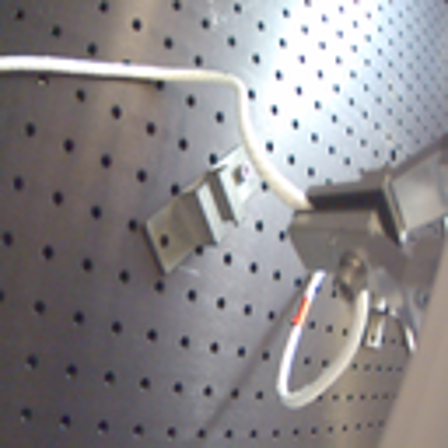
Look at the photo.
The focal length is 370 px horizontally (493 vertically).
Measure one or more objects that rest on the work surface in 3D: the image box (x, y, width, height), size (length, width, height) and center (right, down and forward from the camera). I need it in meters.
- metal bracket: [147, 147, 112, 126]; [0.091, 0.031, 0.029]; [-0.007, -0.011, 0.247] m

